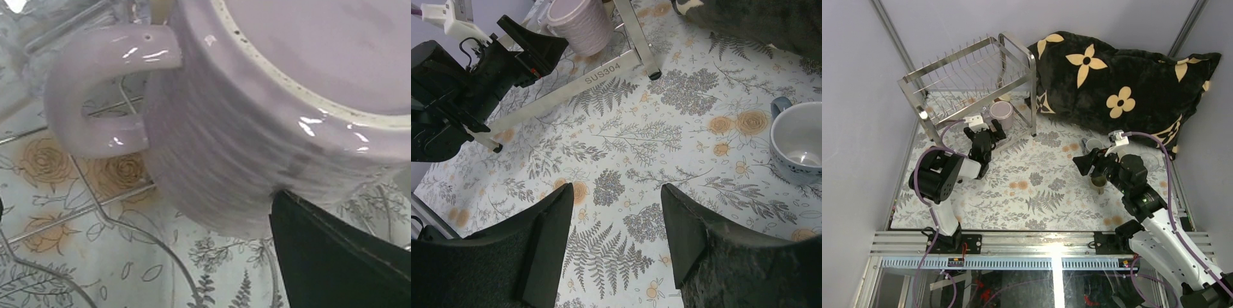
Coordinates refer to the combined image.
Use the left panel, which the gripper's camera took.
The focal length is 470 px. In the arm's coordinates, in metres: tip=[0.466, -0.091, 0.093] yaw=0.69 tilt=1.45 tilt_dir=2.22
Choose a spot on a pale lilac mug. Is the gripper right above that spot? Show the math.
Pale lilac mug: pixel (295, 64)
Where the gripper would land: (77, 276)
Offset right in the picture ≈ 0.033 m
Offset up in the picture ≈ 0.022 m
Picture right, in the arm's axes = (cos(yaw), sin(yaw)) = (cos(0.69), sin(0.69)) = (0.771, 0.637)
Picture up, in the arm's axes = (-sin(yaw), cos(yaw)) = (-0.637, 0.771)
Move = offset right × picture right + offset up × picture up = 0.033 × (0.771, 0.637) + 0.022 × (-0.637, 0.771) = (0.011, 0.038) m
Goal = tip + move = (0.466, -0.091) + (0.011, 0.038) = (0.477, -0.053) m
Distance to move = √(0.011² + 0.038²) = 0.040 m
Lined up (within 0.02 m)? 0.040 ≥ 0.02, so no
